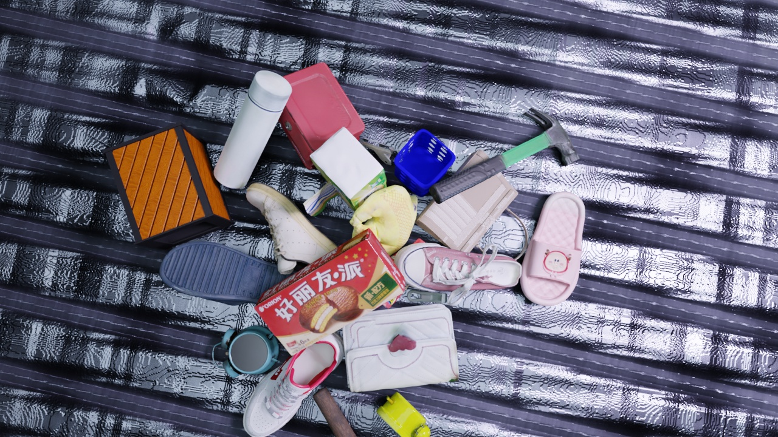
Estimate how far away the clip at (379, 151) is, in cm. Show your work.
Edges: (359, 140), (393, 161)
Real size across the line of sight ~ 7.6 cm
Size in the image = sqrt((393 - 359)**2 + (161 - 140)**2) = 40 px
Focal length ~ 560 px
Distance from the camera = focal length * real size / size in the image = 560 * 7.6 / 40 = 106.4 cm
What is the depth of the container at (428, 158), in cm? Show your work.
Edges: (441, 140), (403, 184)
Real size across the line of sight ~ 10.7 cm
Size in the image = sqrt((441 - 403)**2 + (184 - 140)**2) = 58 px
Distance from the camera = focal length * real size / size in the image = 560 * 10.7 / 58 = 103.3 cm
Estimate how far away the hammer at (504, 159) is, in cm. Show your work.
Edges: (429, 188), (572, 145)
Real size across the line of sight ~ 27.1 cm
Size in the image = sqrt((572 - 429)**2 + (188 - 145)**2) = 149 px
Distance from the camera = focal length * real size / size in the image = 560 * 27.1 / 149 = 101.9 cm
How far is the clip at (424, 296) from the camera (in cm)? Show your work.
Edges: (406, 295), (446, 299)
Real size across the line of sight ~ 7.6 cm
Size in the image = sqrt((446 - 406)**2 + (299 - 295)**2) = 40 px
Distance from the camera = focal length * real size / size in the image = 560 * 7.6 / 40 = 106.4 cm
